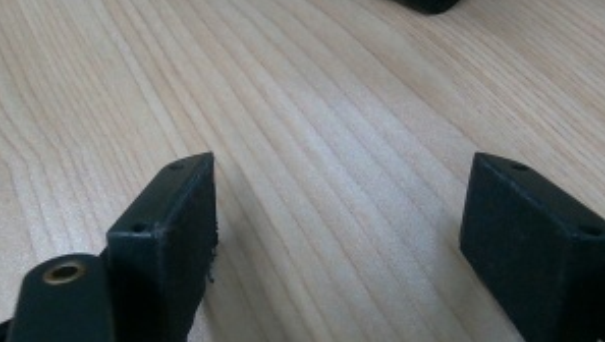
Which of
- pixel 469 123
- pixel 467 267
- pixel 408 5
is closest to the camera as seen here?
pixel 467 267

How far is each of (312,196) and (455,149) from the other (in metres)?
0.041

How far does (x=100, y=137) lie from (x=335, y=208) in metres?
0.068

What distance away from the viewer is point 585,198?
0.364 ft

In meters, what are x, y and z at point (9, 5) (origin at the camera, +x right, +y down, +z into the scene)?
(-0.102, -0.058, 0.151)

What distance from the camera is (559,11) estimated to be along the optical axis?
0.473 ft

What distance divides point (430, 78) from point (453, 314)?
68 mm

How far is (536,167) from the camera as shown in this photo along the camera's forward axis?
11.5 cm

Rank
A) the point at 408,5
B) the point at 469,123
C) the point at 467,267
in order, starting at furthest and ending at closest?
the point at 408,5 → the point at 469,123 → the point at 467,267

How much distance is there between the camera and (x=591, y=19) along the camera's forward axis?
0.142m

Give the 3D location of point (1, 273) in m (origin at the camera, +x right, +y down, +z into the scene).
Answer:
(-0.072, 0.025, 0.104)

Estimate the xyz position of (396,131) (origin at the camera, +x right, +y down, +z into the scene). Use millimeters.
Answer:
(26, -11, 122)

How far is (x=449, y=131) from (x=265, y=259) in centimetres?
6.1

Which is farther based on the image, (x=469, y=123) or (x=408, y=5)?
(x=408, y=5)

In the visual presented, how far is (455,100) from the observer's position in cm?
12.7

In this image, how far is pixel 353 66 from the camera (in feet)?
0.439

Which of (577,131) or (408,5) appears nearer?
(577,131)

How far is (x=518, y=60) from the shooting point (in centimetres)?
13.4

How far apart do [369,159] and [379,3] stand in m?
0.061

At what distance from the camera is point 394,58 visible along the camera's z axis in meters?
0.135

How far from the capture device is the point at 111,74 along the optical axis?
0.134 metres

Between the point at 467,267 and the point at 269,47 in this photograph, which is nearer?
the point at 467,267
